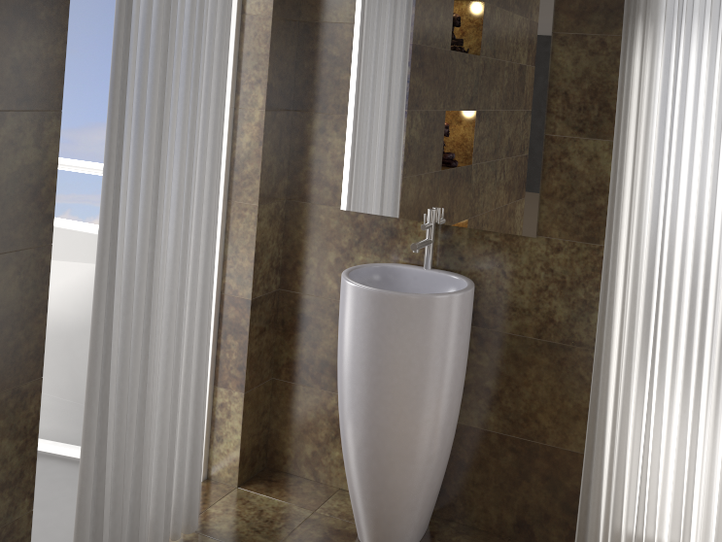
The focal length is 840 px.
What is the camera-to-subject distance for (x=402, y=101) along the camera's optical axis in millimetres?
3079

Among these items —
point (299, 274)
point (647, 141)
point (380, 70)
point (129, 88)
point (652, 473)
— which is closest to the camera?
point (129, 88)

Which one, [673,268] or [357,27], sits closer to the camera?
[673,268]

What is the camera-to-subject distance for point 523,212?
295cm

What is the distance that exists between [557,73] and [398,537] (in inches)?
64.7

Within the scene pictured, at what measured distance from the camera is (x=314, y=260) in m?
3.36

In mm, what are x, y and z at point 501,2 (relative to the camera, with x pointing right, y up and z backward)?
(499, 939, -2847)

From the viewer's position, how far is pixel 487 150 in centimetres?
297

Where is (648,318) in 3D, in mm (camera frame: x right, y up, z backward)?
(939, -151, -2798)

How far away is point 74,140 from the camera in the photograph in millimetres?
3364

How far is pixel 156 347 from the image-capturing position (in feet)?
9.03

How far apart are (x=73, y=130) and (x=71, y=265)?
537 millimetres

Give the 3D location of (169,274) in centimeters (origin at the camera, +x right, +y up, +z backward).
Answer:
(-60, 0, -274)

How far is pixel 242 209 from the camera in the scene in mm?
3231

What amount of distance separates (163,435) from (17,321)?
74 centimetres

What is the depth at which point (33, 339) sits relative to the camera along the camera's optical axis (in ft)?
7.65

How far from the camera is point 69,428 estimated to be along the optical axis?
3600 millimetres

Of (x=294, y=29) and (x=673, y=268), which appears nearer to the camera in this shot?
(x=673, y=268)

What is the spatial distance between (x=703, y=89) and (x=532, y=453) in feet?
4.54

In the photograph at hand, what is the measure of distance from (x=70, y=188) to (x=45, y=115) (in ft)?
4.16

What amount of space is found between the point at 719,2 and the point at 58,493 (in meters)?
2.90

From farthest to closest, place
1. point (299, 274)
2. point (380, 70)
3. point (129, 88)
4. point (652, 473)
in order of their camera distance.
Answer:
point (299, 274), point (380, 70), point (652, 473), point (129, 88)
